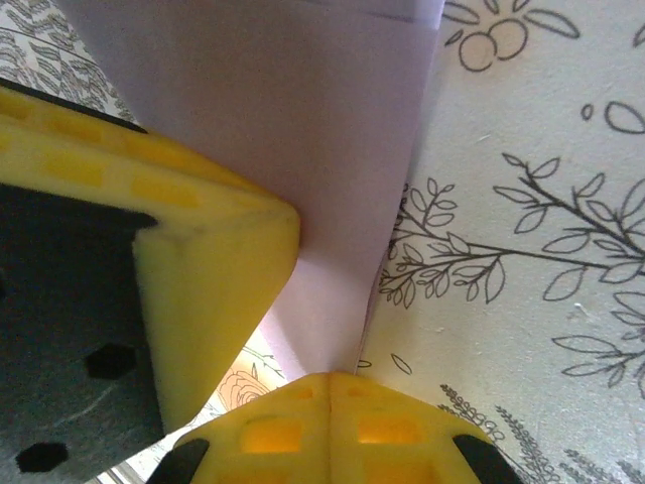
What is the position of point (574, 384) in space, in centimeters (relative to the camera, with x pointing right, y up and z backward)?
(4.0, -2.3, -6.2)

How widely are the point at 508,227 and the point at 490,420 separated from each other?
38 millimetres

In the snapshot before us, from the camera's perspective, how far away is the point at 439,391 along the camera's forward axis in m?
0.077

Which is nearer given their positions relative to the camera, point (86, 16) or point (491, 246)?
point (491, 246)

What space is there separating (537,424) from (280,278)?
0.053 metres

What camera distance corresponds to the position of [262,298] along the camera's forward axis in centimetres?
7.1

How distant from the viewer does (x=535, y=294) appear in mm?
61

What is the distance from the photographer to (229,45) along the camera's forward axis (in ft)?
0.248

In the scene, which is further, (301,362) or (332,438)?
(301,362)

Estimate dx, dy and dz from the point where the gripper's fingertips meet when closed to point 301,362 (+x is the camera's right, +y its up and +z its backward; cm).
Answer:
(-0.7, 0.6, -0.3)

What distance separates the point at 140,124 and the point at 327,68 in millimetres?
57

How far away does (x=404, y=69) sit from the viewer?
60 millimetres

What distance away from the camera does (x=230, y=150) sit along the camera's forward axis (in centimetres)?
8.3

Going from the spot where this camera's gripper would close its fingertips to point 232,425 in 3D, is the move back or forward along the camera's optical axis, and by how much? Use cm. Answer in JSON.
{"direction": "back", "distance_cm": 2.6}

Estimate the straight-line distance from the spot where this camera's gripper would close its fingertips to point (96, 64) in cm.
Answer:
10.3

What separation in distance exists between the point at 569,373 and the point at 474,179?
3.5 cm

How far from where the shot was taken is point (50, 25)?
108mm

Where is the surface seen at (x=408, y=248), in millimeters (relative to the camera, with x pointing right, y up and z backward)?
(15, -1, -71)

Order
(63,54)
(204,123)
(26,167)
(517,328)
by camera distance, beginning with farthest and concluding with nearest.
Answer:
(63,54) > (204,123) > (517,328) > (26,167)

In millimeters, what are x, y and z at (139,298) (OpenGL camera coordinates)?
(-22, -7, -47)

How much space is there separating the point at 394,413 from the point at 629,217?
0.048 m

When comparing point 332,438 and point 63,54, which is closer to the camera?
point 332,438

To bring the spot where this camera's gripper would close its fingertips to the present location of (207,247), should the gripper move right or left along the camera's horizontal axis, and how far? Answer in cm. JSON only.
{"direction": "left", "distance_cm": 1.7}

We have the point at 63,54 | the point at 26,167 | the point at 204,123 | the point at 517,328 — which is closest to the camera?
the point at 26,167

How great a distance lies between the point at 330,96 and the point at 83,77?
0.081 m

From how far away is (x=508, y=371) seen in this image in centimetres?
6.8

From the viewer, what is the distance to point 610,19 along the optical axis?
4.6 cm
